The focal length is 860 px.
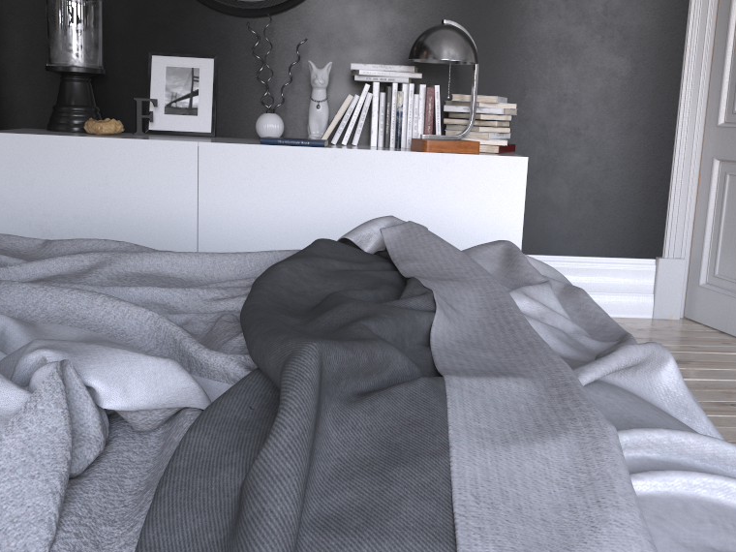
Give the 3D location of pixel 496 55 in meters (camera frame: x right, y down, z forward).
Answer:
(0.66, -1.14, 4.40)

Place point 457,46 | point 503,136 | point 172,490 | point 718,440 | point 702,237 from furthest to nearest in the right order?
point 702,237, point 503,136, point 457,46, point 718,440, point 172,490

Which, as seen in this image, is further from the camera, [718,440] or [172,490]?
[718,440]

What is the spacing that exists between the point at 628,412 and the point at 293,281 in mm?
724

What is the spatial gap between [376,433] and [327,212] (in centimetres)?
295

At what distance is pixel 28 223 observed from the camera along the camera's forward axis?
3.84 metres

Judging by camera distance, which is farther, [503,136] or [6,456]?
[503,136]

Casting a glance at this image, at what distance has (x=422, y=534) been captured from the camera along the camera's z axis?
82 centimetres

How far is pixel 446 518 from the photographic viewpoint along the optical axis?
2.77 ft

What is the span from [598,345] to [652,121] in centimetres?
309

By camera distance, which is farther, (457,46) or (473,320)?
(457,46)

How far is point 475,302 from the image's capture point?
1720mm

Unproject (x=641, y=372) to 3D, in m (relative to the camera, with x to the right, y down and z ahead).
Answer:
(0.48, 0.17, 1.48)

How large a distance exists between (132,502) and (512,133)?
380cm

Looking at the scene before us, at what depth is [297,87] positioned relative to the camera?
4.40 metres

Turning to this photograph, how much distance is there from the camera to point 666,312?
4663mm

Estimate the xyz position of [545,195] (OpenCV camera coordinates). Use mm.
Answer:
(953, -433, 4557)

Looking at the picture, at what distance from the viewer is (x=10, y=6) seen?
4.28 metres

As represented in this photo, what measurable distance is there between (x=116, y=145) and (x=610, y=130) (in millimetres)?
2495

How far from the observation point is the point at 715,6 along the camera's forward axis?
14.4 ft

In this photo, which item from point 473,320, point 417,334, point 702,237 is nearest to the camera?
point 417,334

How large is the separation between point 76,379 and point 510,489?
0.52 m

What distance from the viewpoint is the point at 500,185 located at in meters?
3.88
